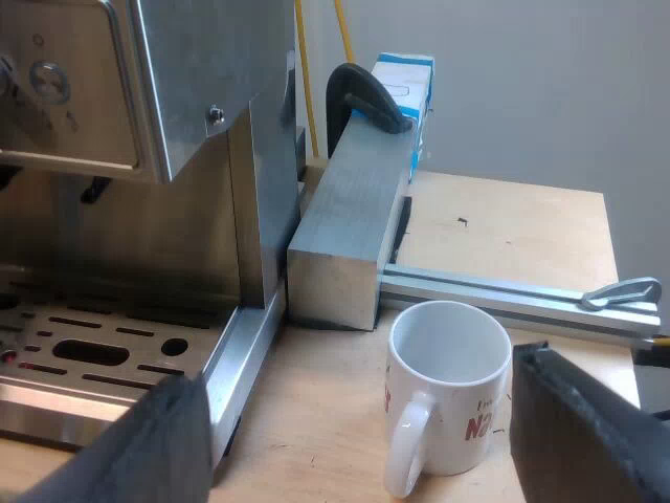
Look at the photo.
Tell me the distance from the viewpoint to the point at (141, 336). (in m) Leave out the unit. 0.476
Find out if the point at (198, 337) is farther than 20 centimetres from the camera yes
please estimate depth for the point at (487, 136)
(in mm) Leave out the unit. 1152
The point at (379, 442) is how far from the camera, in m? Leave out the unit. 0.473
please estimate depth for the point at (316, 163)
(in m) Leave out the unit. 0.793
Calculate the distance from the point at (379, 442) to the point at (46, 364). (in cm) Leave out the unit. 24.4
